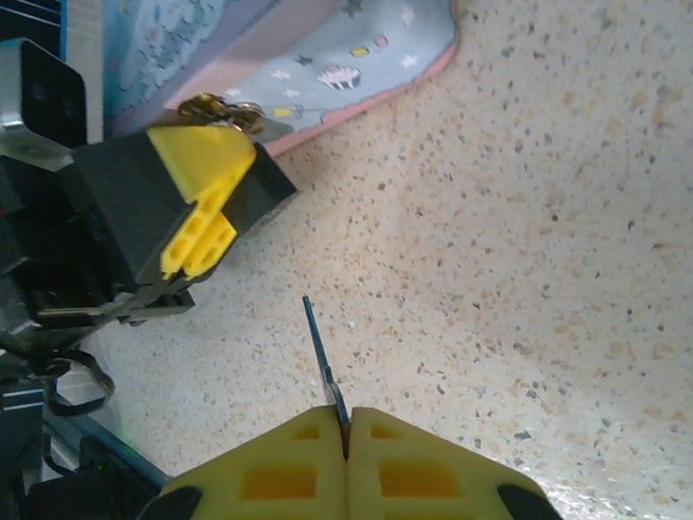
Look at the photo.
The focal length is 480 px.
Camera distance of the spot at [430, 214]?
It's 19 cm away.
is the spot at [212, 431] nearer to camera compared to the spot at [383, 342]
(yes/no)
no
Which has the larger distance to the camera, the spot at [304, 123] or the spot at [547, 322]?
The more distant is the spot at [304, 123].
